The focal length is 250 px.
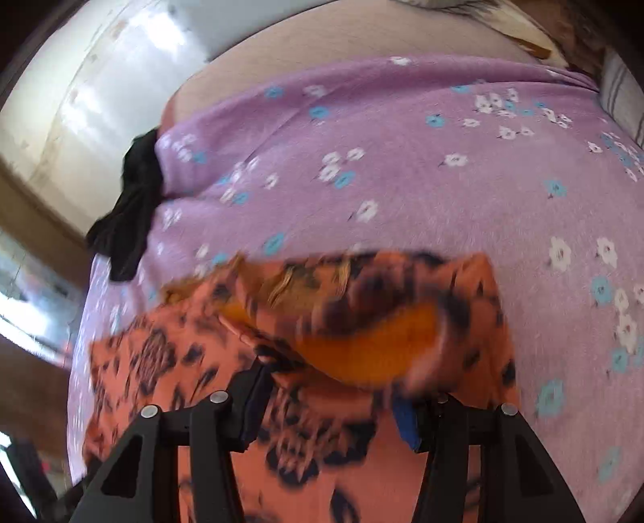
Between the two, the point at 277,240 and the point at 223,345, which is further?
the point at 277,240

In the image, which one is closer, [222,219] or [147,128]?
[222,219]

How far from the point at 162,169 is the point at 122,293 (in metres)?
0.26

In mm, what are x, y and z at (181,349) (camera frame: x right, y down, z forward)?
(-125, 57, 183)

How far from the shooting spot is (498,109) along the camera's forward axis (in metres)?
0.19

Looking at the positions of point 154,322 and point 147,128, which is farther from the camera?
point 147,128

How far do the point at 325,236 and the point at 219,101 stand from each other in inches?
11.26

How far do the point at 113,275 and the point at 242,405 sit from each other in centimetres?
51.4

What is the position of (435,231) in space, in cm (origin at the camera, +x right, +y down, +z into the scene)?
(7.9, -3.7, 16.4)

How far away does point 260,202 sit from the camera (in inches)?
10.68

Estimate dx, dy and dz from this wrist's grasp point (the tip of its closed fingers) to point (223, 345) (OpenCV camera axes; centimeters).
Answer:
(-7.6, 0.9, 3.7)

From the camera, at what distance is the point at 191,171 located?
35.9cm

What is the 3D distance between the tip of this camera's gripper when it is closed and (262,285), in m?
0.07

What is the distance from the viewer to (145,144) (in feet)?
1.18

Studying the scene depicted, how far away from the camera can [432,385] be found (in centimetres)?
7.0

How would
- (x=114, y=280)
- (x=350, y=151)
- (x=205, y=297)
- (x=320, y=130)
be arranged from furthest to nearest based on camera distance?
(x=114, y=280) → (x=320, y=130) → (x=350, y=151) → (x=205, y=297)

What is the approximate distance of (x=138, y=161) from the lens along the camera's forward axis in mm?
374

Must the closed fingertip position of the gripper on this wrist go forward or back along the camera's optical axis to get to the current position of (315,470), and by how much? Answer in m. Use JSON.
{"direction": "back", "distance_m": 0.027}

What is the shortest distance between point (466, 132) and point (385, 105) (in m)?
0.11

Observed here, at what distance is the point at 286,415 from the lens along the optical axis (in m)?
0.12

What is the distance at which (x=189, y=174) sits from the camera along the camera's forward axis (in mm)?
363

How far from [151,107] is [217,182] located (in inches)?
64.98

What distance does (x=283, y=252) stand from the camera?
215 millimetres

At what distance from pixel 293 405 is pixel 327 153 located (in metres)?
0.26

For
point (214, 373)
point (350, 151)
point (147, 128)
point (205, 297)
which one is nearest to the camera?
point (214, 373)

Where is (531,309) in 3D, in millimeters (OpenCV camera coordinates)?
(126, 16, 112)

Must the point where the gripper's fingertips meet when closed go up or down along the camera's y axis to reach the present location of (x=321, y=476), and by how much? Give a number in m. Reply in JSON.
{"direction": "down", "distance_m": 0.064}
